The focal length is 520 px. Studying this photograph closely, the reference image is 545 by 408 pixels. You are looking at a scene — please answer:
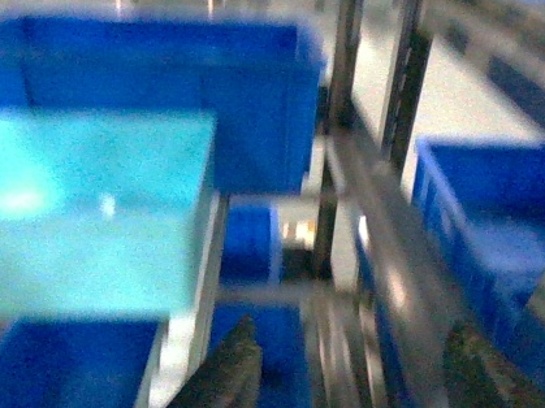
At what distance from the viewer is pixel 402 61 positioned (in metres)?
0.850

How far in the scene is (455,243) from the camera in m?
0.936

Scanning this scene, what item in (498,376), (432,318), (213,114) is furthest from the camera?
(213,114)

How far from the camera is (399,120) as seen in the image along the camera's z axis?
917 mm

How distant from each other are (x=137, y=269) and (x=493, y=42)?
0.438m

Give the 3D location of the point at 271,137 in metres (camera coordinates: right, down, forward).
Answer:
(-0.001, -0.079, 0.617)

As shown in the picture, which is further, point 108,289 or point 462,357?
point 108,289

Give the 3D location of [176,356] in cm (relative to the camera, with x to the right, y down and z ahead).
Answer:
(-7.3, 11.7, 40.0)

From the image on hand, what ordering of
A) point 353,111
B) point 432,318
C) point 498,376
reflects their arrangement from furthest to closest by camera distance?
point 353,111 > point 432,318 > point 498,376

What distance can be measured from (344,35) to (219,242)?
476 mm

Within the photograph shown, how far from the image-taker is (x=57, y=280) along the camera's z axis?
16.12 inches

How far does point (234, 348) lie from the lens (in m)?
0.086

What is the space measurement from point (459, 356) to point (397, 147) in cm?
89.7

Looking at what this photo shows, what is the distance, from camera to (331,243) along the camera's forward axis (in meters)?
1.129

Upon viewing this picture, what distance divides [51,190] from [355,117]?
465 mm

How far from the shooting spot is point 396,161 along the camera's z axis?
94.9 cm

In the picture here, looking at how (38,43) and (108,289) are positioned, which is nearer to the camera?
(108,289)

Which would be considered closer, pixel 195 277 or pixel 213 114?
pixel 195 277

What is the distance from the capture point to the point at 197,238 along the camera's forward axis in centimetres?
41.9

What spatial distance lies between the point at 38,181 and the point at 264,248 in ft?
1.901

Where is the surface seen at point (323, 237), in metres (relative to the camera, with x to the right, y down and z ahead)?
(0.110, 0.071, 1.117)

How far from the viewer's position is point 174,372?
38.5cm

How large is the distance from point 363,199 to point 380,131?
339 millimetres
